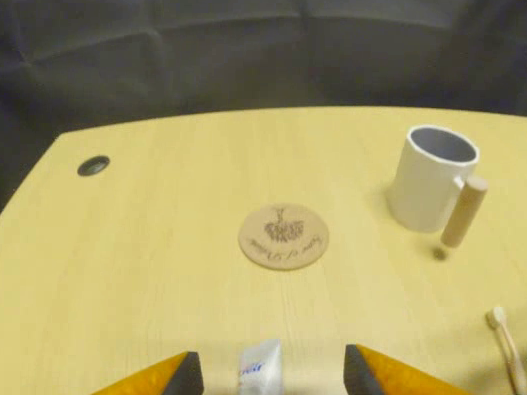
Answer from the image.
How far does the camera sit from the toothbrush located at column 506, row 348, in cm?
The toothbrush located at column 506, row 348 sits about 21.7 cm away.
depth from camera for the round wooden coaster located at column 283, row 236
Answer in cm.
About 33.3 cm.
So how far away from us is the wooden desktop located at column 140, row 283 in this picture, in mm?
The camera is 296 mm from the wooden desktop located at column 140, row 283.
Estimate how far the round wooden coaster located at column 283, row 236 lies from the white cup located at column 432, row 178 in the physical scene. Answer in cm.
roughly 16.9 cm
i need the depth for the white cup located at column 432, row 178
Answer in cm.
28.8 cm.
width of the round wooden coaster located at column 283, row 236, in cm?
Around 9.4 cm, I'd say.
